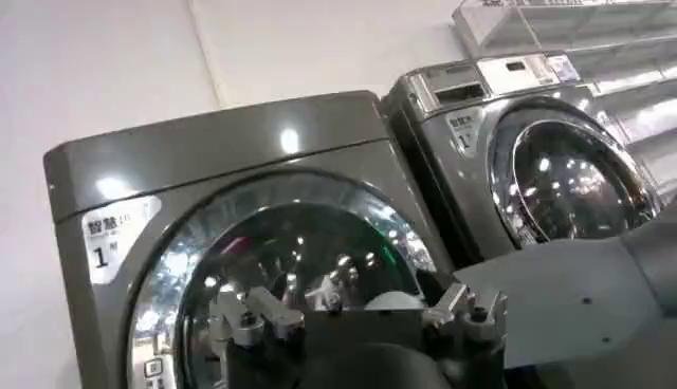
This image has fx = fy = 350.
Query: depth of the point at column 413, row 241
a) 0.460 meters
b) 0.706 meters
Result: b
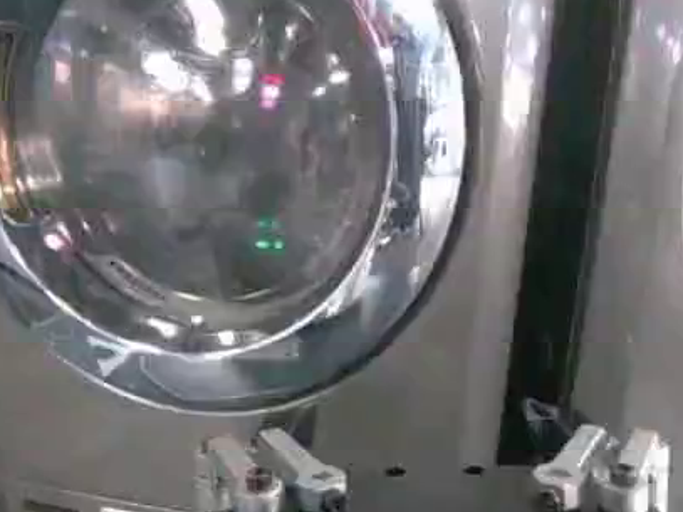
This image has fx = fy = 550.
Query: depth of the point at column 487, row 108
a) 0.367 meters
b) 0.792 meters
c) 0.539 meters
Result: c
